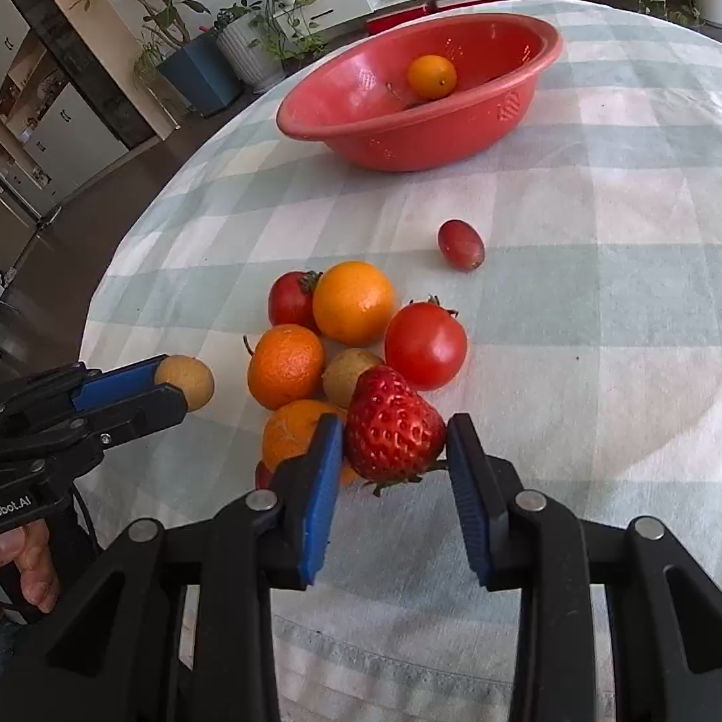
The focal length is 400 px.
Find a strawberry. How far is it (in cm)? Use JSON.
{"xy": [393, 435], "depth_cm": 11.2}
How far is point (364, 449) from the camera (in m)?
0.11
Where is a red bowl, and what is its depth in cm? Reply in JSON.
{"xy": [357, 102], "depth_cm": 29.4}
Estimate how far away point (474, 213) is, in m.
0.21
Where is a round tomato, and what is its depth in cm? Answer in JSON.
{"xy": [426, 343], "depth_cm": 14.7}
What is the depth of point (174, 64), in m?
1.84
